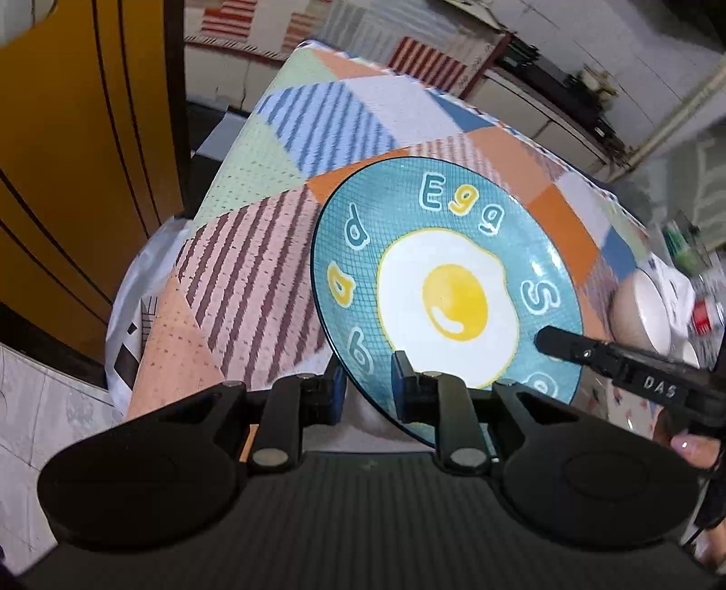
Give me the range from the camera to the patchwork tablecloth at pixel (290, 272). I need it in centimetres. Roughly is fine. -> About 23 centimetres.
